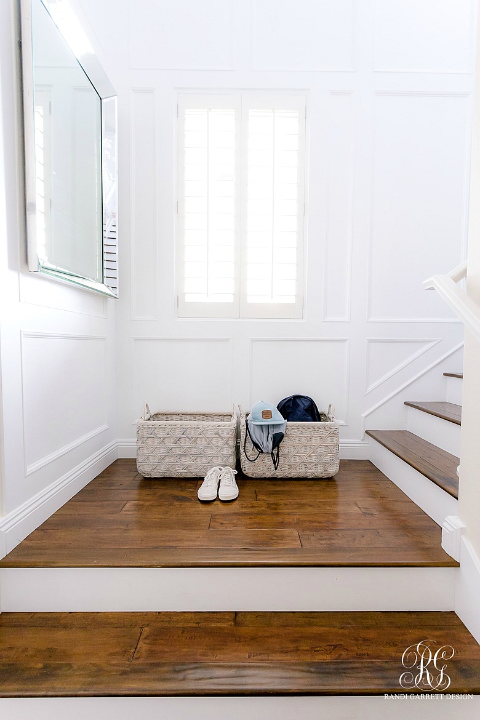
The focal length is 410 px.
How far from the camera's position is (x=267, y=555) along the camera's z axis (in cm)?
136

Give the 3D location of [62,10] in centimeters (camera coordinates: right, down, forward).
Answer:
(-71, -139, 163)

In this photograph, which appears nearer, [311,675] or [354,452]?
[311,675]

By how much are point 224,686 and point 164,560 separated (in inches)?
15.8

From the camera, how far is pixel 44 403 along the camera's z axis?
1639 millimetres

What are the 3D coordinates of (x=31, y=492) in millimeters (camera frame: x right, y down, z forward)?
(-783, 495, 1533)

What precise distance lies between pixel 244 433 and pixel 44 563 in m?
1.04

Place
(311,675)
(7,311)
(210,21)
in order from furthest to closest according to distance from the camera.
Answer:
(210,21) > (7,311) > (311,675)

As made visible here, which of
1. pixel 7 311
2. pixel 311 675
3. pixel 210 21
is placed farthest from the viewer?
pixel 210 21

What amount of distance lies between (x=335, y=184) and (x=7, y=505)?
227 centimetres

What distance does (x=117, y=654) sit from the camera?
1.13 metres

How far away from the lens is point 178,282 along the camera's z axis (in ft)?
8.00

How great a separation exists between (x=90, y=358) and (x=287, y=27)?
7.08ft

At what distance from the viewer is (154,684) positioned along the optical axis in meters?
1.04

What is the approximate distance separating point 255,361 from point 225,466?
0.68 m

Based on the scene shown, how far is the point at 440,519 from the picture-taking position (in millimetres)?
1598

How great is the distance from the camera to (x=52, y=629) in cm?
123

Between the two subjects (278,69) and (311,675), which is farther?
(278,69)

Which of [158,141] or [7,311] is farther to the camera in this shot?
[158,141]

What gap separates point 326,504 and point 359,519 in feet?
0.60

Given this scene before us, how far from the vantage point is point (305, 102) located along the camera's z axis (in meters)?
2.36

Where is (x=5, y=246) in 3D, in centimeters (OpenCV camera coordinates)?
(-78, -38, 136)

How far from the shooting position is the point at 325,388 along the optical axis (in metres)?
2.47
